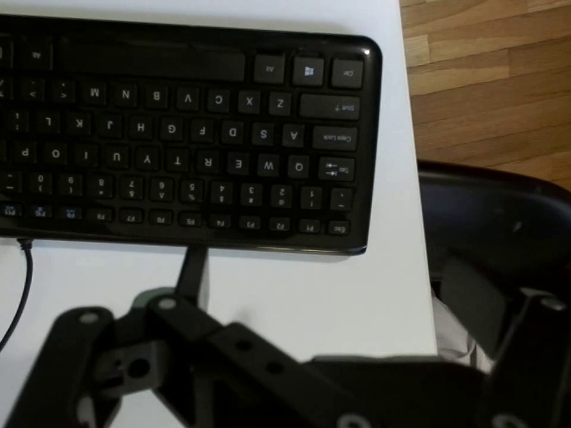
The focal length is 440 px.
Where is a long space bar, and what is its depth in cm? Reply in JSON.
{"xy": [170, 63], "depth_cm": 26.7}
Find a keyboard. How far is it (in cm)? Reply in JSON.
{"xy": [56, 128], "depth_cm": 27.1}
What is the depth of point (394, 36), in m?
0.278
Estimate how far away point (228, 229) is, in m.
0.282
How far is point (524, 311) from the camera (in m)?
0.112
